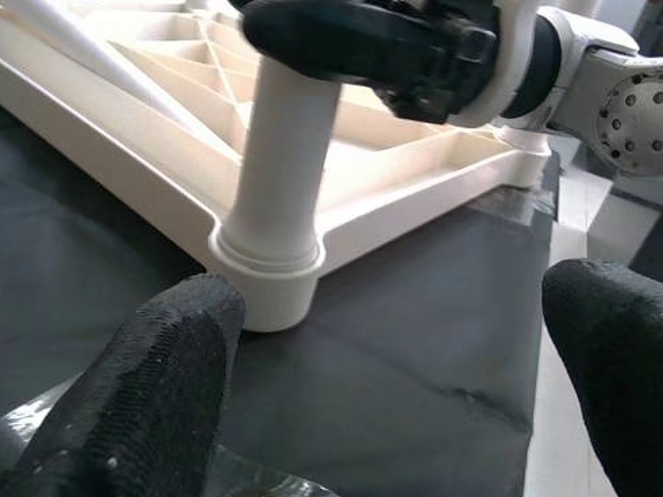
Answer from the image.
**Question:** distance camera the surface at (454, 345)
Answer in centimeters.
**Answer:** 28.5

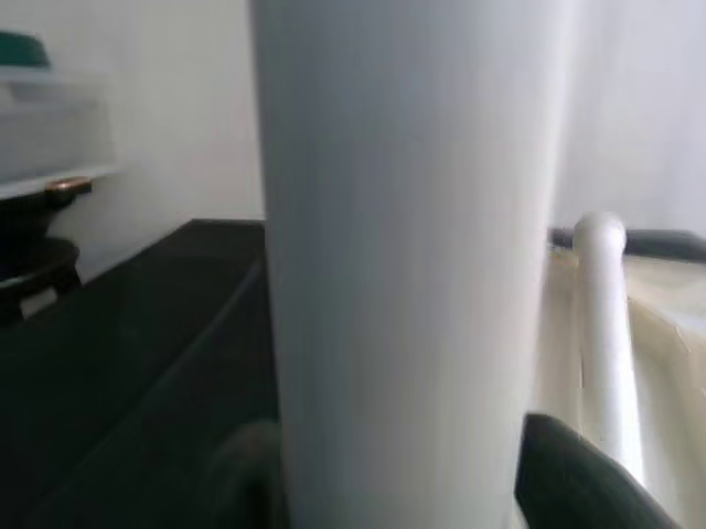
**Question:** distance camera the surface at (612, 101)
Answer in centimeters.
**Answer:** 56.1

